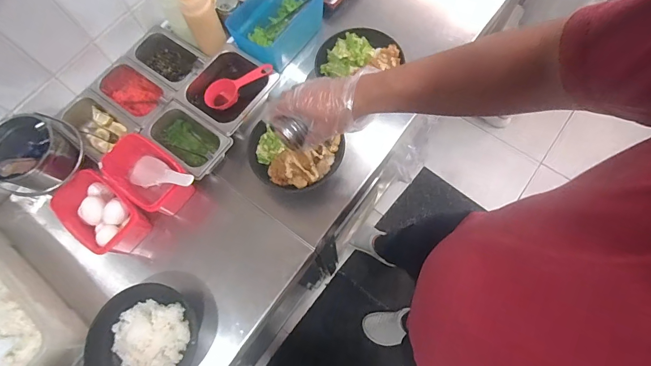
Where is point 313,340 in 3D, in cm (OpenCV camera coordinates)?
(-4.5, 59.7, 134.3)

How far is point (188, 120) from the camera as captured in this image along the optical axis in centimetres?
75.4

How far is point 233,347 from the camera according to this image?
2.059 ft

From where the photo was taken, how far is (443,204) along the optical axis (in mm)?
1508

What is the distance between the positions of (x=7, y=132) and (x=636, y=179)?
88.4 centimetres

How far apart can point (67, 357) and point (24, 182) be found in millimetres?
336

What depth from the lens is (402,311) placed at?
4.162 ft

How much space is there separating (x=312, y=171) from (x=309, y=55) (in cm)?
34.8

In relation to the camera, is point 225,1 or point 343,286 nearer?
point 225,1

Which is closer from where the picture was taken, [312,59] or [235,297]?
[235,297]

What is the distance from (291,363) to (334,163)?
0.98 meters

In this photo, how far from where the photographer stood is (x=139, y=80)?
80.9cm

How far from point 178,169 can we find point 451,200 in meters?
1.18

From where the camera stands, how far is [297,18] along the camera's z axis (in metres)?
0.80

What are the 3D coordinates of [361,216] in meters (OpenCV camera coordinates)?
(0.124, 0.118, 1.242)

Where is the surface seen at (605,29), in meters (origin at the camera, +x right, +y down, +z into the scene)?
(0.215, -0.118, 0.273)

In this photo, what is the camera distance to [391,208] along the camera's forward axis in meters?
1.49

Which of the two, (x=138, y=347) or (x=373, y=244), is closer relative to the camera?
(x=138, y=347)

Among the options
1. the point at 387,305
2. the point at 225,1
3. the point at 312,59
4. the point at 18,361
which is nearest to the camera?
the point at 18,361

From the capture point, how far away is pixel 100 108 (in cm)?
77.4

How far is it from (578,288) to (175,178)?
0.60m

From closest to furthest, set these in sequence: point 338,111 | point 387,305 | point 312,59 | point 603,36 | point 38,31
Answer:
point 603,36
point 338,111
point 38,31
point 312,59
point 387,305

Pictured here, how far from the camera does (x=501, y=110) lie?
1.362 feet
